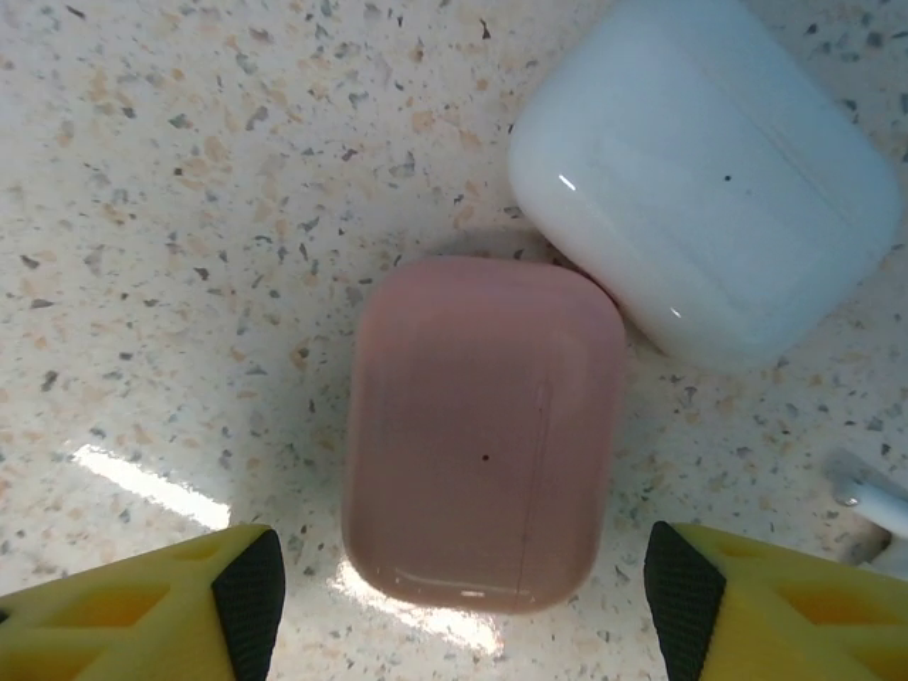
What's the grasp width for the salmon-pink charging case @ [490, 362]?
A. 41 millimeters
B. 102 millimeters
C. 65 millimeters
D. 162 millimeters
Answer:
A
